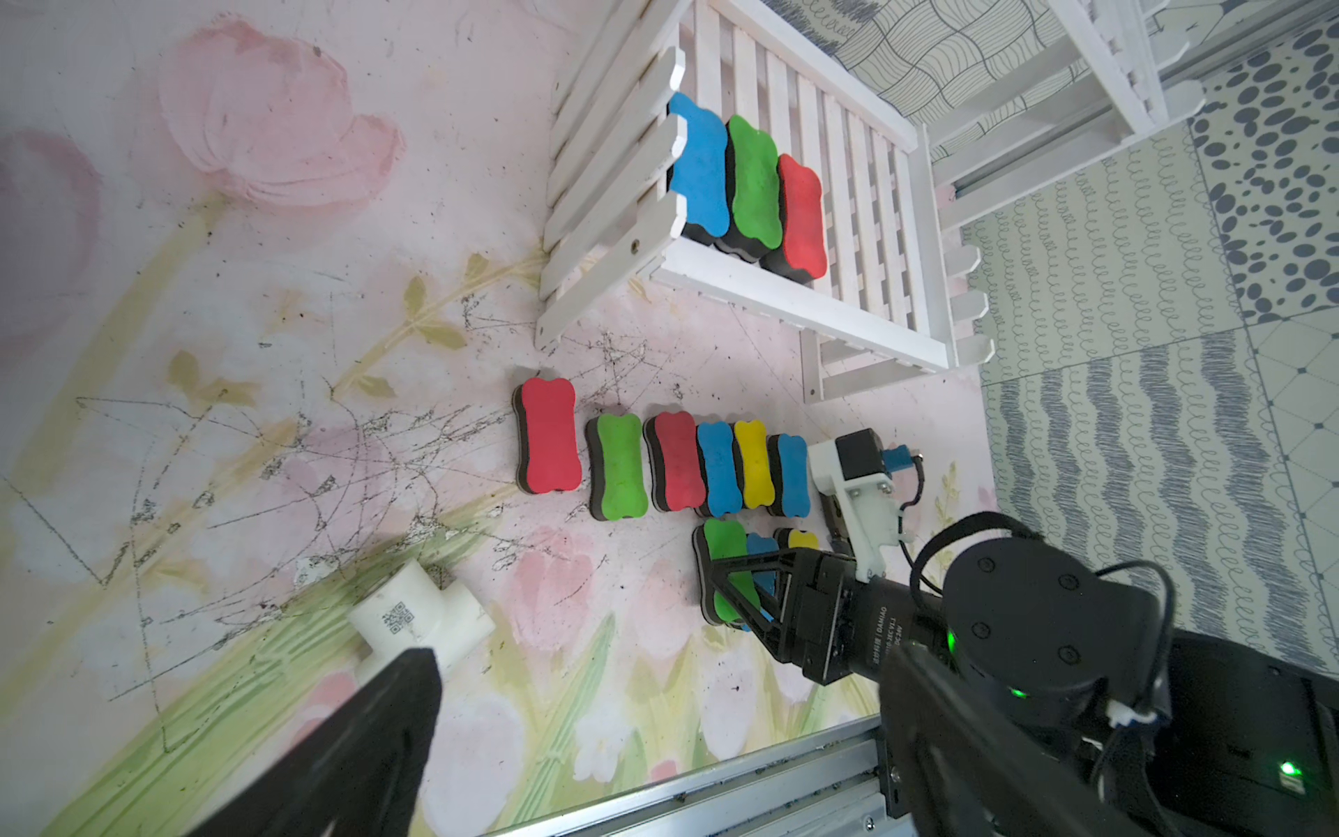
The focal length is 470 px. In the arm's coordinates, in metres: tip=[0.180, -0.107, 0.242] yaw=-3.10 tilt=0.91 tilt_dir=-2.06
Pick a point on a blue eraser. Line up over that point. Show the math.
Blue eraser: at (699, 164)
Going straight down, the gripper lands at: (466, 599)
Offset right in the picture ≈ 0.068 m
Offset up in the picture ≈ 0.201 m
Picture right, in the arm's axes = (cos(yaw), sin(yaw)) = (cos(-3.10), sin(-3.10)) = (-0.999, -0.042)
Picture up, in the arm's axes = (-sin(yaw), cos(yaw)) = (0.042, -0.999)
Move = offset right × picture right + offset up × picture up = 0.068 × (-0.999, -0.042) + 0.201 × (0.042, -0.999) = (-0.059, -0.204) m
Goal = tip + move = (0.180, -0.107) + (-0.059, -0.204) = (0.121, -0.311) m
Length of the move = √((-0.059)² + (-0.204)²) = 0.212 m
Lined up before moving (within 0.02 m)? 0.212 ≥ 0.02, so no
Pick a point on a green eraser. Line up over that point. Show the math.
Green eraser: at (754, 181)
Going straight down, the gripper lands at: (466, 599)
Offset right in the picture ≈ 0.106 m
Offset up in the picture ≈ 0.207 m
Picture right, in the arm's axes = (cos(yaw), sin(yaw)) = (cos(-3.10), sin(-3.10)) = (-0.999, -0.042)
Picture up, in the arm's axes = (-sin(yaw), cos(yaw)) = (0.042, -0.999)
Move = offset right × picture right + offset up × picture up = 0.106 × (-0.999, -0.042) + 0.207 × (0.042, -0.999) = (-0.097, -0.211) m
Goal = tip + move = (0.180, -0.107) + (-0.097, -0.211) = (0.083, -0.318) m
Length of the move = √((-0.097)² + (-0.211)²) = 0.232 m
Lined up before moving (within 0.02 m)? 0.232 ≥ 0.02, so no
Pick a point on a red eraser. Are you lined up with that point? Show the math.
Red eraser: at (802, 210)
Going straight down, the gripper lands at: (466, 599)
Offset right in the picture ≈ 0.143 m
Offset up in the picture ≈ 0.204 m
Picture right, in the arm's axes = (cos(yaw), sin(yaw)) = (cos(-3.10), sin(-3.10)) = (-0.999, -0.042)
Picture up, in the arm's axes = (-sin(yaw), cos(yaw)) = (0.042, -0.999)
Move = offset right × picture right + offset up × picture up = 0.143 × (-0.999, -0.042) + 0.204 × (0.042, -0.999) = (-0.134, -0.210) m
Goal = tip + move = (0.180, -0.107) + (-0.134, -0.210) = (0.046, -0.317) m
Length of the move = √((-0.134)² + (-0.210)²) = 0.249 m
Lined up (within 0.02 m)? 0.249 ≥ 0.02, so no
